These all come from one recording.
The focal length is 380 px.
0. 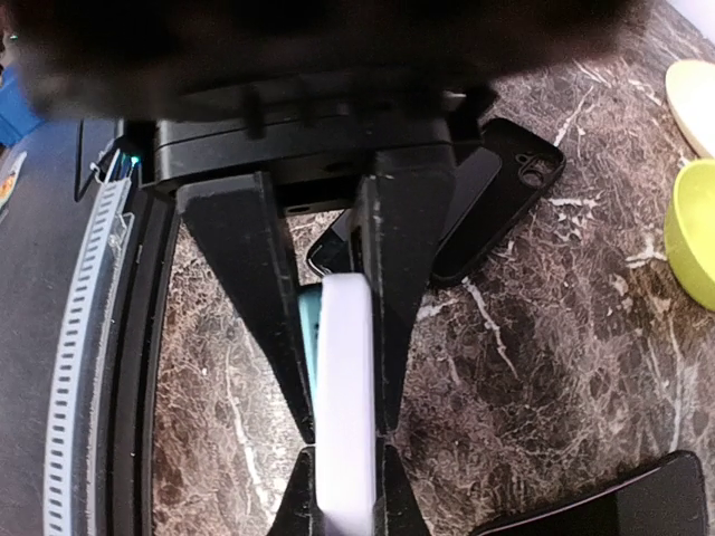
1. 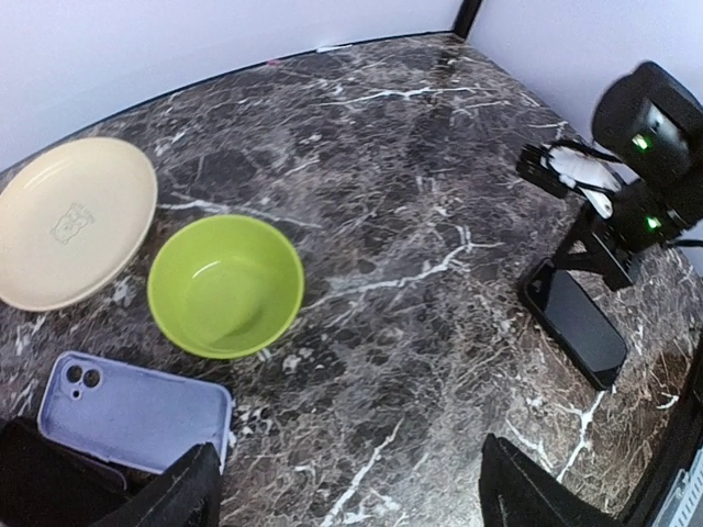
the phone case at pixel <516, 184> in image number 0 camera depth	25 centimeters.
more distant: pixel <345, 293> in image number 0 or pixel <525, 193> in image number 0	Pixel <525, 193> in image number 0.
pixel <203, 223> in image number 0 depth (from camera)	8 centimeters.
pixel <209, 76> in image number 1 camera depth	47 centimeters.
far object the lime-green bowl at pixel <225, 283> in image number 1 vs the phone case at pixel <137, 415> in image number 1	The lime-green bowl.
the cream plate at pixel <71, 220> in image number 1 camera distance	31 centimeters.
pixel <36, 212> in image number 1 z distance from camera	30 centimeters.
